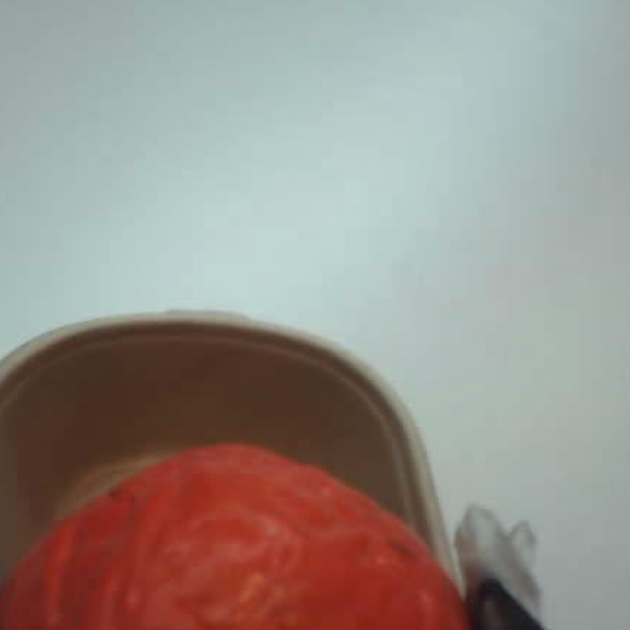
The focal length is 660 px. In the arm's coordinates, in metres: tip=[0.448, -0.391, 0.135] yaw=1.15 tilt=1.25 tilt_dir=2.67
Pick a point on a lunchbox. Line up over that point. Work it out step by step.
Lunchbox: at (173, 367)
Where the gripper would land: (222, 589)
Gap right in the picture ≈ -0.014 m
Gap up in the picture ≈ 0.078 m
Picture right, in the arm's axes = (cos(yaw), sin(yaw)) = (cos(1.15), sin(1.15)) = (0.408, 0.913)
Picture up, in the arm's axes = (-sin(yaw), cos(yaw)) = (-0.913, 0.408)
Move = gap right × picture right + gap up × picture up = -0.014 × (0.408, 0.913) + 0.078 × (-0.913, 0.408) = (-0.077, 0.019) m
New position = tip + move = (0.448, -0.391) + (-0.077, 0.019) = (0.371, -0.372) m
Length of the move = √((-0.077)² + 0.019²) = 0.079 m
Lined up before the move (within 0.02 m)? 0.079 ≥ 0.02, so no
